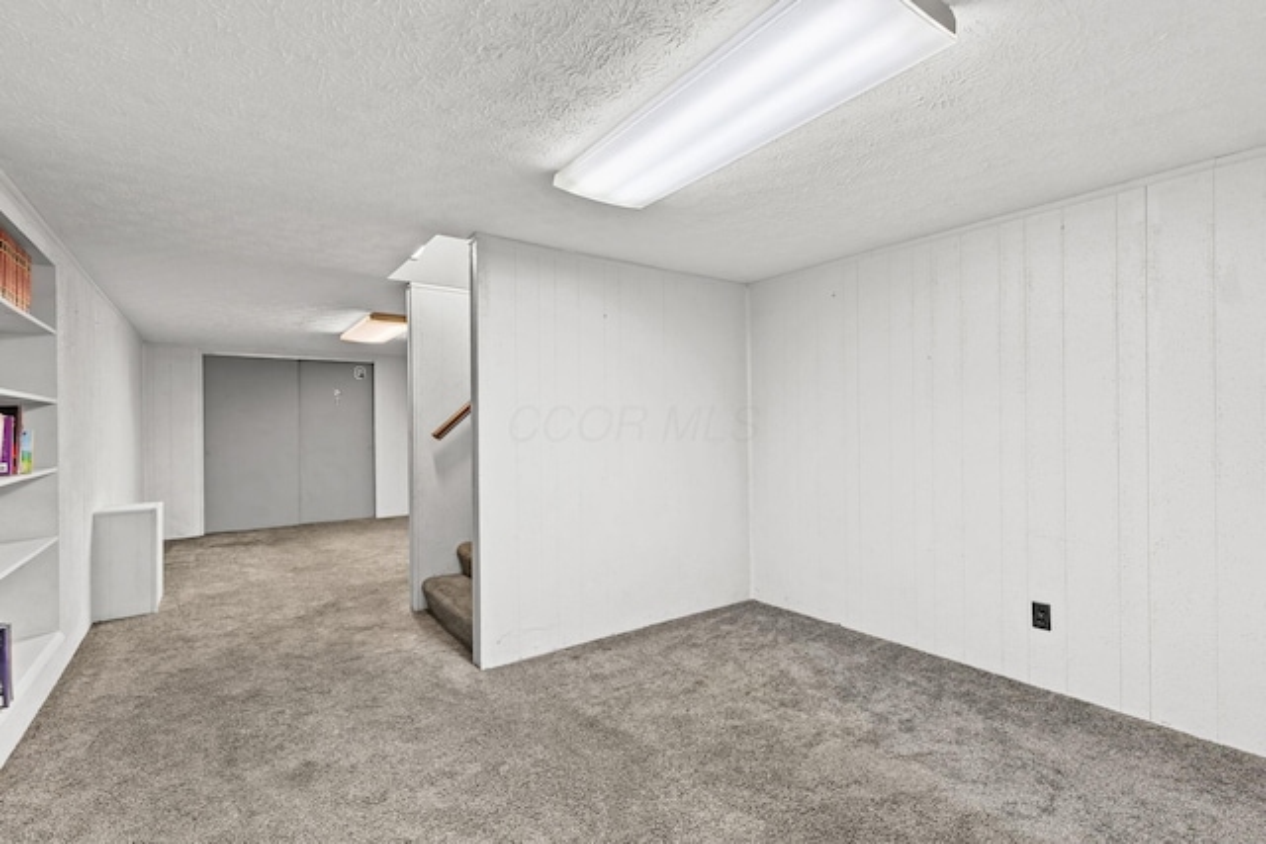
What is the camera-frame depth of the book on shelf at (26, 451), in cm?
268.4
